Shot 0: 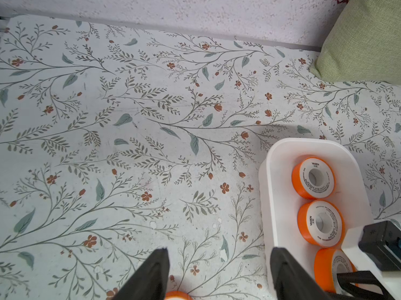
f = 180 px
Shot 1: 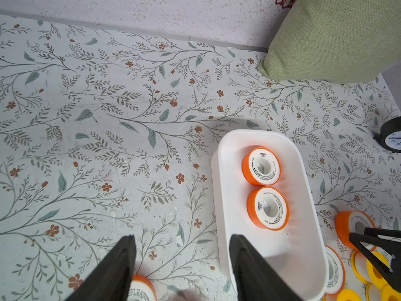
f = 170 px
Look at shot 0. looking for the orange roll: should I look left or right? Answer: Right
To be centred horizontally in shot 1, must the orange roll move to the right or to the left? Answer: Left
